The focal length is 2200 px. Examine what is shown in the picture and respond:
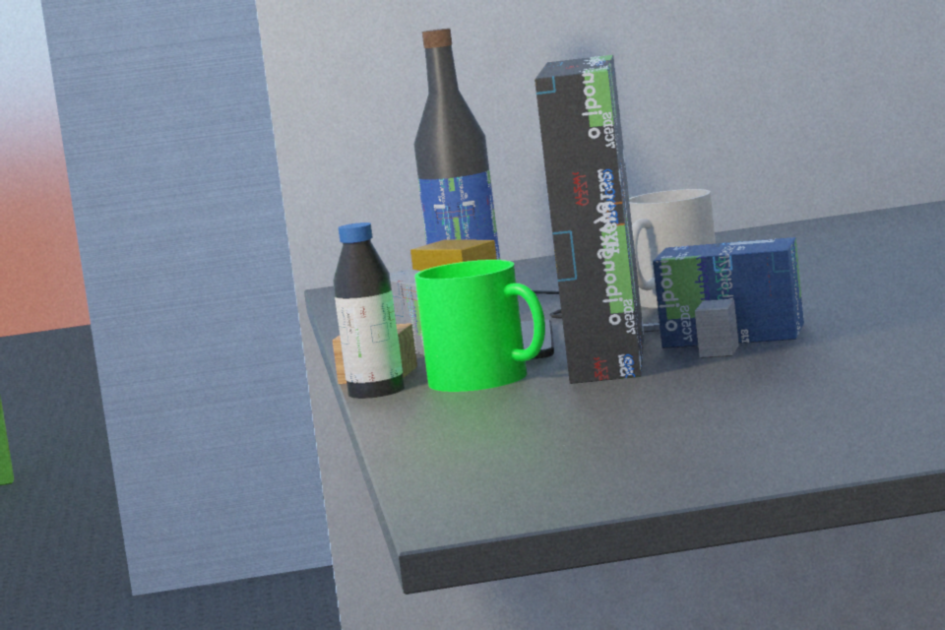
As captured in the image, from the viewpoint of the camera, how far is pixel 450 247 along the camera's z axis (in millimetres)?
2234

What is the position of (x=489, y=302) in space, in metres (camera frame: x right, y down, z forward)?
(0.015, -0.011, 1.950)

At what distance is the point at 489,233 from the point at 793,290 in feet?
1.329

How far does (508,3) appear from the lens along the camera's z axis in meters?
2.605

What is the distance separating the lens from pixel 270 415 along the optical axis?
370.7 centimetres

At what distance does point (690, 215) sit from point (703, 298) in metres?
0.218

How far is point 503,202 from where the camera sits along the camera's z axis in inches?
104.04

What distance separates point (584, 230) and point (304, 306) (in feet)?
2.567

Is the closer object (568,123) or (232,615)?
(568,123)

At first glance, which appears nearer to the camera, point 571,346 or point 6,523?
point 571,346

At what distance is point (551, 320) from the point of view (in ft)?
7.366

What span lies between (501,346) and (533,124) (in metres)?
0.720

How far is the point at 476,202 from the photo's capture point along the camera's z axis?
2.290 metres

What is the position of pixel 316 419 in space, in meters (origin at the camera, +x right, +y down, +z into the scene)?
(-0.188, 0.126, 2.656)

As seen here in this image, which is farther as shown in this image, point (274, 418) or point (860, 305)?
point (274, 418)

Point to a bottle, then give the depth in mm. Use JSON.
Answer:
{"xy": [366, 316], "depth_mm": 1968}

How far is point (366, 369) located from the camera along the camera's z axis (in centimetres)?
197.7

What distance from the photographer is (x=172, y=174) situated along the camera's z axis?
362.0cm
